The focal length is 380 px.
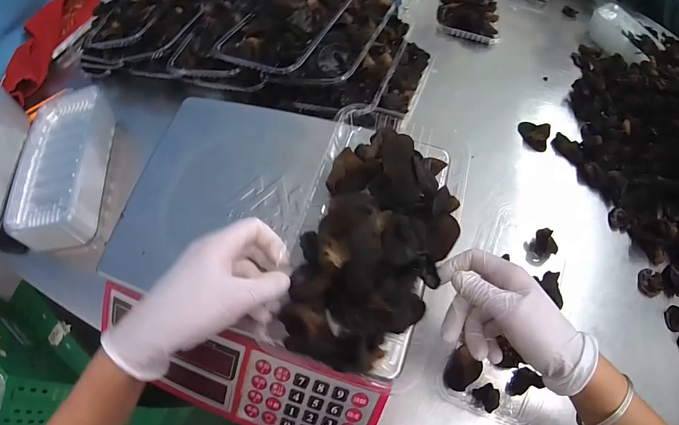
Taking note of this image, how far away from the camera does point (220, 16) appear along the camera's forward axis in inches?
19.23

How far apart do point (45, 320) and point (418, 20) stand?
1.063 metres

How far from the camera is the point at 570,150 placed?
48.9cm

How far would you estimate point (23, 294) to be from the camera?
77.5 centimetres

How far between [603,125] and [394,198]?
1.500 ft

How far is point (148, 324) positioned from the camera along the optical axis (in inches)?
8.40

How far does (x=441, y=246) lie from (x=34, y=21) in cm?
96.9

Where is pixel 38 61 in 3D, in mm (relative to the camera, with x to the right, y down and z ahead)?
(-624, -345, 581)

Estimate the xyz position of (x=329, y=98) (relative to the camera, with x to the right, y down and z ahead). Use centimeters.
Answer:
(-1.1, -14.4, 47.1)

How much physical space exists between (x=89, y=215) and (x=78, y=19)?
590 mm

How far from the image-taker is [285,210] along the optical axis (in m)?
0.337

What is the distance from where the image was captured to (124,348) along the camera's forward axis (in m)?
0.203

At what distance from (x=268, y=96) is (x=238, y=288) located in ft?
1.099

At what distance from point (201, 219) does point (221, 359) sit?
0.131 metres

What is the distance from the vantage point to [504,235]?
433 mm

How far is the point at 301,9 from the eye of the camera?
44.8 cm

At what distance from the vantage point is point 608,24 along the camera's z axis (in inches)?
23.68

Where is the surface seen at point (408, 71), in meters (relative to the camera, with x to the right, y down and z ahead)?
(0.101, -0.200, 0.514)
